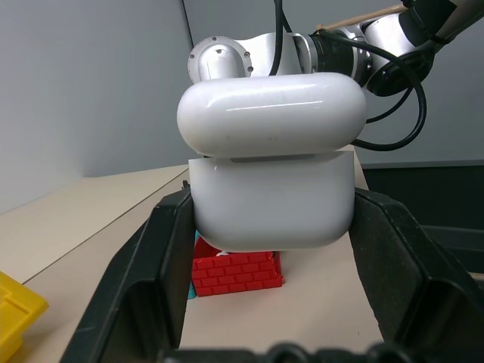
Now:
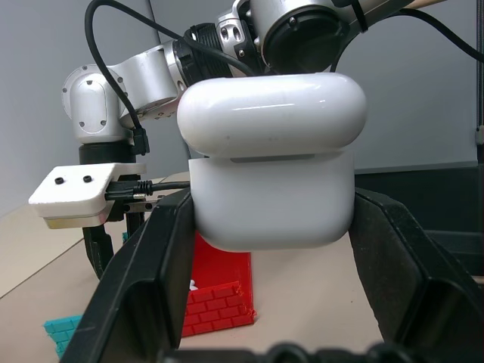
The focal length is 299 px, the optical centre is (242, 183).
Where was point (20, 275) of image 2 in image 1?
[71, 240]
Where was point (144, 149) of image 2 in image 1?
hidden
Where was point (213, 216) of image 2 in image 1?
moved
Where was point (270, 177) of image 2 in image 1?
moved
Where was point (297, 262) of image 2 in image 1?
hidden
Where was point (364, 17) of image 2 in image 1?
moved
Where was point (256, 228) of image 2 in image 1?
moved
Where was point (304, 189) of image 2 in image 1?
moved
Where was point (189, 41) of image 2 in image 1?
moved
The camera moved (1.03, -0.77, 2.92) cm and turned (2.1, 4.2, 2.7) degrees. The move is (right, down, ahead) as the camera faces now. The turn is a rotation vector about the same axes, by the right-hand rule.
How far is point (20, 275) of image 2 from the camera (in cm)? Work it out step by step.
Match in image 1: (71, 240)
Lens distortion: too large to triangulate
Estimated depth ≈ 38.2 cm
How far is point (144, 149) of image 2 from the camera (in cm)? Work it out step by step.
Match in image 1: hidden, so can't triangulate
Estimated depth ≈ 27.5 cm
